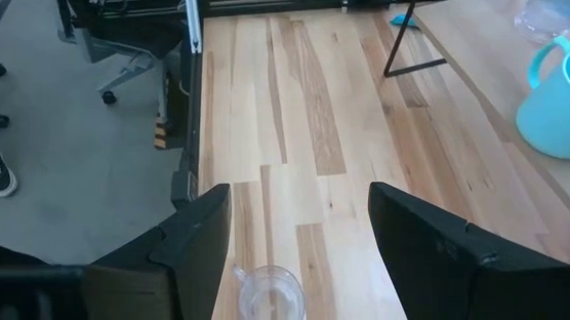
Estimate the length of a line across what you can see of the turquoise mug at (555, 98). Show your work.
Real size ≈ 12.6 cm
Edges: (555, 38), (555, 156)
Size in pixels = 156 - 38 = 118 px
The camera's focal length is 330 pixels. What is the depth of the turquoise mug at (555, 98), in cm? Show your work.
Distance from the camera = focal length * real size / size in pixels = 330 * 12.6 / 118 = 35.2 cm
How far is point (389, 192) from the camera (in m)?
0.094
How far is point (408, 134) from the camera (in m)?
0.554
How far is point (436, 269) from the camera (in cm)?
7.1
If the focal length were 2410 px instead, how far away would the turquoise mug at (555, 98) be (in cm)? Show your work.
Distance from the camera = focal length * real size / size in pixels = 2410 * 12.6 / 118 = 257.3 cm
